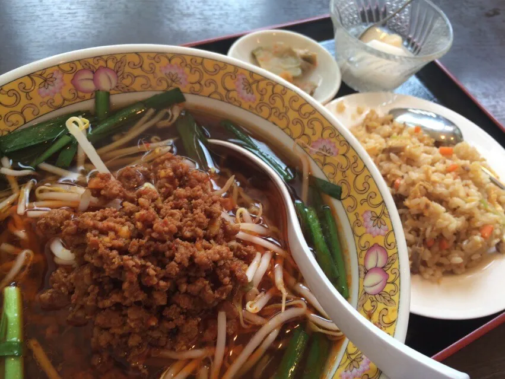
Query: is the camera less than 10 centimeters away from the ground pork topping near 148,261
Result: no
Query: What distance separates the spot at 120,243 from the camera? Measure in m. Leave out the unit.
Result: 0.210
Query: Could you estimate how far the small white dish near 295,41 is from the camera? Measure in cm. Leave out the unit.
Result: 39.5
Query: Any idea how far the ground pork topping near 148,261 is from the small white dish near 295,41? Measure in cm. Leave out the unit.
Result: 24.5
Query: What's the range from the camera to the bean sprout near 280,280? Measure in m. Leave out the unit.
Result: 0.253
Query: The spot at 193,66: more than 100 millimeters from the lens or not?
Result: yes
